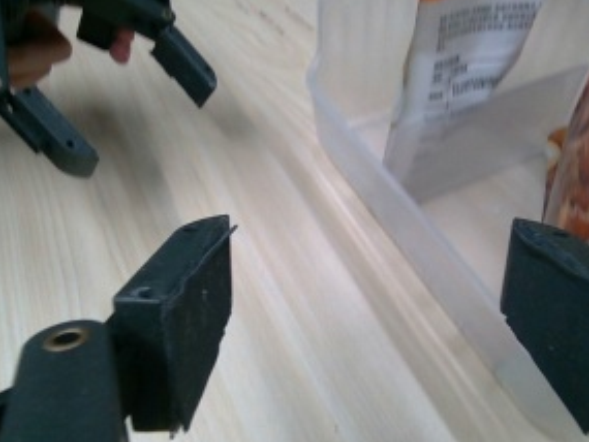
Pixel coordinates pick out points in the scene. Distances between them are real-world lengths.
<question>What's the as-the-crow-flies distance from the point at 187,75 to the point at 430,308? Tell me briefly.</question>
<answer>Straight line: 0.180m.</answer>
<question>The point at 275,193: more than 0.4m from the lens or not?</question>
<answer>no</answer>
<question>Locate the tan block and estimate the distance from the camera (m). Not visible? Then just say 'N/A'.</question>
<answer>N/A</answer>
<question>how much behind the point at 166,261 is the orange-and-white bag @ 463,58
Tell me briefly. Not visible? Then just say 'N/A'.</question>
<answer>Looks like 0.117m.</answer>
